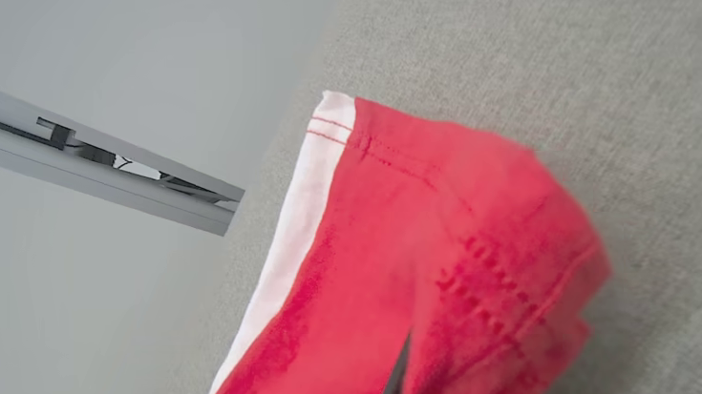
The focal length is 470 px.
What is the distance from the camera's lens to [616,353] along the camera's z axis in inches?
3.41

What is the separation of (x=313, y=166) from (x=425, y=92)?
0.052m

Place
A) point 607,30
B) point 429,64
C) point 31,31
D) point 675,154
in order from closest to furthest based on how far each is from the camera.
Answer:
point 675,154 < point 607,30 < point 429,64 < point 31,31

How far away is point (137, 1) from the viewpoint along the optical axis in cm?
57.8

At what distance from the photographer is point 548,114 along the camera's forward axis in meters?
0.128

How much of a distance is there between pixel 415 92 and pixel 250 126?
0.478 m

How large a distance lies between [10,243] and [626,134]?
670mm

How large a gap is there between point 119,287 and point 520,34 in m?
0.628

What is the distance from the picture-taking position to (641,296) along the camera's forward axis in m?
0.087

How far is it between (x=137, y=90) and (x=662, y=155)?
599mm

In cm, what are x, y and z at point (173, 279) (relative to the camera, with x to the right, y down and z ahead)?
(-23.2, 11.2, 66.6)

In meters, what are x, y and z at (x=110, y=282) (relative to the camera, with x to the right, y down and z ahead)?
(-0.300, 0.111, 0.644)

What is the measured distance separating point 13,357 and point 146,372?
5.86 inches

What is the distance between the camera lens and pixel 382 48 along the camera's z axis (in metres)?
0.243

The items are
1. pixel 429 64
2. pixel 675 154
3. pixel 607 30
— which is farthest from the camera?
pixel 429 64

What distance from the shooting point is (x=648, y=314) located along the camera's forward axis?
0.085m

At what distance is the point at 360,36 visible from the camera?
27.6 centimetres

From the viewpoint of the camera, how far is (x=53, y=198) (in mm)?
604

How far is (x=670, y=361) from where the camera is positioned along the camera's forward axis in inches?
3.05

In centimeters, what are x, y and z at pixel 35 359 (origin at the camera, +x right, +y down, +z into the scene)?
(-39.7, 20.8, 64.1)

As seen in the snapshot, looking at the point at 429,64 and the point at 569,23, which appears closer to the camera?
the point at 569,23

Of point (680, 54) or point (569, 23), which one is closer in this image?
point (680, 54)

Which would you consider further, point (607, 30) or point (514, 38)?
point (514, 38)
